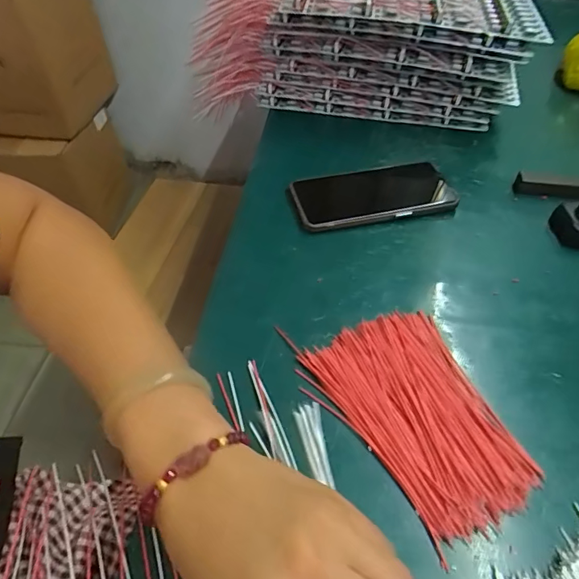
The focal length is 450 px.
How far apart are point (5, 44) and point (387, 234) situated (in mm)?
1127

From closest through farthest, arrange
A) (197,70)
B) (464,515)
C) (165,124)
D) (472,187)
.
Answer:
1. (464,515)
2. (472,187)
3. (197,70)
4. (165,124)

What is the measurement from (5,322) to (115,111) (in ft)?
2.437

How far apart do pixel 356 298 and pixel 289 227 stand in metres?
0.104

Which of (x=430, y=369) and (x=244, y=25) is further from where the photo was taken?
(x=244, y=25)

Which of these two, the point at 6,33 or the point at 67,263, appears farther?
the point at 6,33

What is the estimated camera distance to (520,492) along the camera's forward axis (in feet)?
0.899

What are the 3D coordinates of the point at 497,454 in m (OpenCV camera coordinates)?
(0.134, 0.105, 0.288)

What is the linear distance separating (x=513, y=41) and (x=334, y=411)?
1.408 ft

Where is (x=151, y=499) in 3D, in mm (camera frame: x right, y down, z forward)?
(-66, 100, 213)

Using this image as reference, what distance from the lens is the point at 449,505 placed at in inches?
10.62

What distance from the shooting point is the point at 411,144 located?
1.699 feet

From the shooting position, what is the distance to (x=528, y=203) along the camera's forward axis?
0.464m

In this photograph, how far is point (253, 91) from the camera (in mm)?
589

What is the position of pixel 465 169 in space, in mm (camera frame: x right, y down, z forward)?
(193, -131, 493)

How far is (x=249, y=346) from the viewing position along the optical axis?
0.347 m

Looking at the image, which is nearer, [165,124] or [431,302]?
[431,302]

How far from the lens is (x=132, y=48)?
1230 mm

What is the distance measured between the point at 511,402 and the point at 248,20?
0.512 m

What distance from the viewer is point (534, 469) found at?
0.934ft

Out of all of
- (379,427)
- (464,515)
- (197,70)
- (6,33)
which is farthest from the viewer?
(6,33)

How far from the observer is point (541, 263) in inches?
16.21

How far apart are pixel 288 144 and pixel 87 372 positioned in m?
0.367
